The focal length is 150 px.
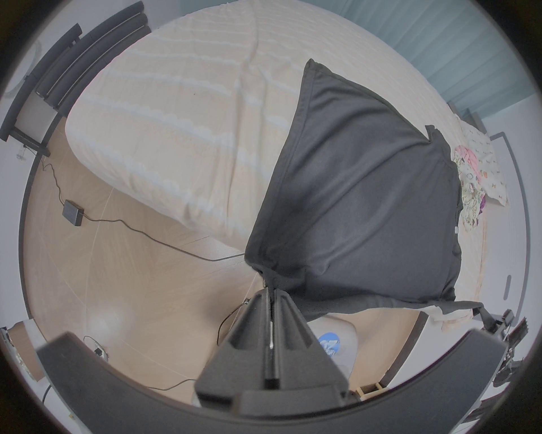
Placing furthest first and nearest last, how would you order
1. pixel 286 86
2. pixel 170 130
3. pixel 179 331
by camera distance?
pixel 179 331 > pixel 286 86 > pixel 170 130

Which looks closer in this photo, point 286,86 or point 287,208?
point 287,208

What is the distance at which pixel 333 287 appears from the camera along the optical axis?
0.173m

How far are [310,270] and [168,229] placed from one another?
587mm

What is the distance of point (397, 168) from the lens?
20.0 centimetres

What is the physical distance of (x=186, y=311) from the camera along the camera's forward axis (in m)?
0.507

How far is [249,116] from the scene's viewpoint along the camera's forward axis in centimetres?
16.2

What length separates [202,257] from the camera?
54.3 centimetres

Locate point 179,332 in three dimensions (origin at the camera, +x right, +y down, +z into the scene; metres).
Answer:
(-0.410, 0.520, 0.489)

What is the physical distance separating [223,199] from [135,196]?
199 millimetres

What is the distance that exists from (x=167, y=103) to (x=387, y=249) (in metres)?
0.392

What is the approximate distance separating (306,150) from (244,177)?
8.2 centimetres

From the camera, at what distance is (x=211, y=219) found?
168mm

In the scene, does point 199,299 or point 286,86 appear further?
point 199,299

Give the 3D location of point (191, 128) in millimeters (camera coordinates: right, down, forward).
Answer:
(-99, -111, 153)

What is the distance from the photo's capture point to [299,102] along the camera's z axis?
17.9cm

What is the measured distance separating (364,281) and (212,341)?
703mm

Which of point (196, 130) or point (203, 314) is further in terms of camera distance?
point (203, 314)

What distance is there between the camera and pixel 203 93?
15.9 centimetres

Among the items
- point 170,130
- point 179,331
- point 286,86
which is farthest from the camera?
point 179,331

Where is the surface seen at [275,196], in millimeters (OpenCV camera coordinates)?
(6, -22, 160)

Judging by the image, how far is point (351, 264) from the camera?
0.581ft
